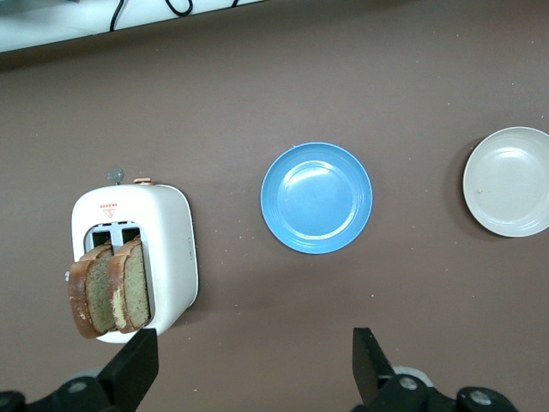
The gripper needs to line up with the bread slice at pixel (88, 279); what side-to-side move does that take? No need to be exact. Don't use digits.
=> Left by twenty-two centimetres
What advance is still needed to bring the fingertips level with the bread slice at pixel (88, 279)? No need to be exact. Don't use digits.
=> Twenty-three centimetres
